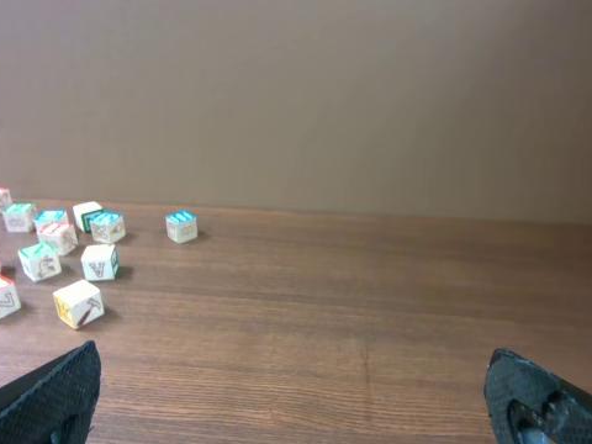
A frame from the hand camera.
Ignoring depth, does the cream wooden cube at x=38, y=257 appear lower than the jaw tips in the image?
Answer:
no
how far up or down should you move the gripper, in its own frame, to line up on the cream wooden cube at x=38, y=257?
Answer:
14.5 centimetres down
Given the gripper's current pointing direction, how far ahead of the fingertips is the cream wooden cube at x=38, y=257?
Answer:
30.4 centimetres
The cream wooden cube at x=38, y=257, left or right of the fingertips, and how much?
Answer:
28.0 centimetres to the left
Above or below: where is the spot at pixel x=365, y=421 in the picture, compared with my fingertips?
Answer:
below
